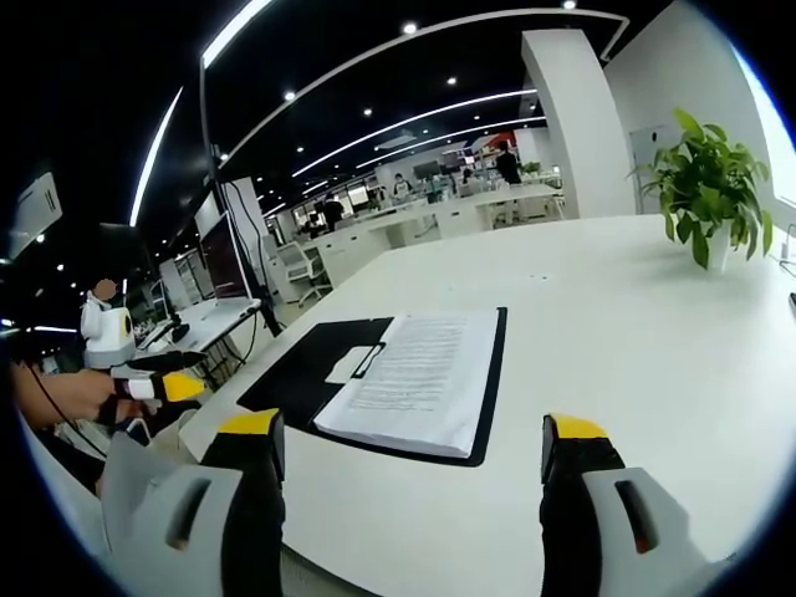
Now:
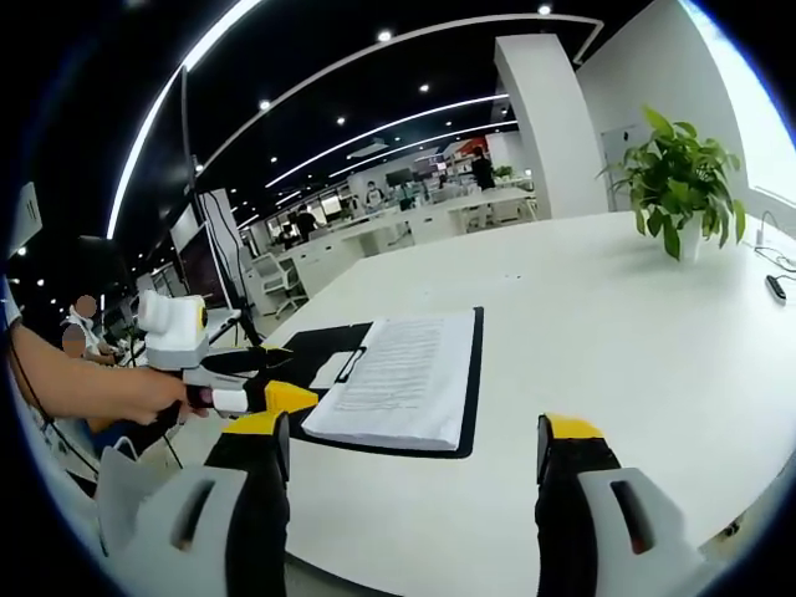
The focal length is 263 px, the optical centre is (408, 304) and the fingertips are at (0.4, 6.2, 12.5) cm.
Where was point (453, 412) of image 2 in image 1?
[468, 418]
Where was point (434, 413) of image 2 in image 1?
[449, 418]
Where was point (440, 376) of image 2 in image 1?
[459, 378]
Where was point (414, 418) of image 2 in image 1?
[429, 421]
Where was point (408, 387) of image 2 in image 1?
[425, 388]
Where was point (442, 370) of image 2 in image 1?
[461, 371]
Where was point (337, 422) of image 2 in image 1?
[351, 419]
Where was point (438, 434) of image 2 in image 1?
[451, 440]
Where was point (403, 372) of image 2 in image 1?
[421, 372]
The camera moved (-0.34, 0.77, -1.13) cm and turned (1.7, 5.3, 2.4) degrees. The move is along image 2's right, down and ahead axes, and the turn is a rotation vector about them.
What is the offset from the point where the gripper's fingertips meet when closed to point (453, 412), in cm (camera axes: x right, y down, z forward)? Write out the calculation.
Match in image 1: (468, 418)
Lens distortion: too large to triangulate
Depth ≈ 27.9 cm
Right of the camera ≈ 5.1 cm
Down from the camera ≈ 12.3 cm
Offset = (right, down, depth) - fingertips = (5.1, 12.3, 27.9) - (0.4, 6.2, 12.5) = (4.7, 6.1, 15.4) cm
Between the fingers? no
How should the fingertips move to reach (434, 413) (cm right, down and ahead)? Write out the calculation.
Match in image 1: (449, 418)
Lens distortion: too large to triangulate
Depth ≈ 28.4 cm
Right of the camera ≈ 3.0 cm
Down from the camera ≈ 12.6 cm
Offset = (right, down, depth) - fingertips = (3.0, 12.6, 28.4) - (0.4, 6.2, 12.5) = (2.6, 6.4, 15.9) cm
Between the fingers? no
